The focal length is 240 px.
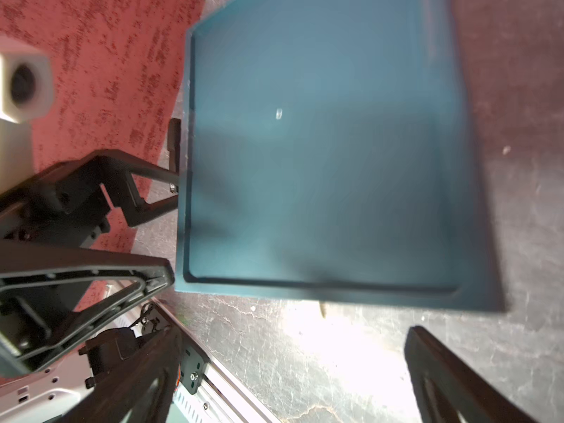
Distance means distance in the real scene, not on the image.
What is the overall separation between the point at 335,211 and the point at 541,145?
28.0 centimetres

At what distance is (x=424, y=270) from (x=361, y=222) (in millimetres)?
33

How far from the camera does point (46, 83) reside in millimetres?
145

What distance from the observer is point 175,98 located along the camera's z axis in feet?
2.220

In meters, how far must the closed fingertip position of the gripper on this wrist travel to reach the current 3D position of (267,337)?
0.326

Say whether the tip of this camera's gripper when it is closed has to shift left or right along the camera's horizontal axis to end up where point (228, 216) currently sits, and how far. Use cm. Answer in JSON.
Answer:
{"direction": "left", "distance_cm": 4.0}

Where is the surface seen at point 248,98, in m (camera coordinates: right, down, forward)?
(-0.023, -0.074, 0.166)

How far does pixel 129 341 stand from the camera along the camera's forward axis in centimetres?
40.6

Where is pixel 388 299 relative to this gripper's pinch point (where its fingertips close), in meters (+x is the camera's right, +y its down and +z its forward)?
(0.044, -0.012, 0.009)

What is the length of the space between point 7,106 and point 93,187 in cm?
7.2

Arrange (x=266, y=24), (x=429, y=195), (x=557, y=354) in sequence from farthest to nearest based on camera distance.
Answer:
1. (x=557, y=354)
2. (x=266, y=24)
3. (x=429, y=195)

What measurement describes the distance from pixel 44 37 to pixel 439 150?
2.262 ft

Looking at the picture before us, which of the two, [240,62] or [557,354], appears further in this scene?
[557,354]

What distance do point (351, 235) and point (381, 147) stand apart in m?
0.043

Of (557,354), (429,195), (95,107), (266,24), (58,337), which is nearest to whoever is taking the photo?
(429,195)

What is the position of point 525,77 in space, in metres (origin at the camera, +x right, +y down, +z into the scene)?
(0.272, -0.139, 0.253)

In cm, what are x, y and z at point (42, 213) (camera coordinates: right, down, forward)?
(-15.6, 0.1, 15.9)

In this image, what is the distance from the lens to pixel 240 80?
17.2cm

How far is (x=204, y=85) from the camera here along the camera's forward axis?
7.54 inches

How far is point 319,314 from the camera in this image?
1.139ft

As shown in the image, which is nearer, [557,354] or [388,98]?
[388,98]

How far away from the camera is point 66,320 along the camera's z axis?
0.432 feet

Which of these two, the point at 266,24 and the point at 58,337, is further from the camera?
the point at 266,24

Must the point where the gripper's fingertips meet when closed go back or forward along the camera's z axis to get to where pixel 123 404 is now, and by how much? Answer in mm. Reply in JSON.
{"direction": "back", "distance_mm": 28}

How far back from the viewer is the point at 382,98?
0.117 meters

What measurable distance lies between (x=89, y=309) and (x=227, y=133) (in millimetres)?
127

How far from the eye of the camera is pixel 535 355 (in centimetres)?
22.7
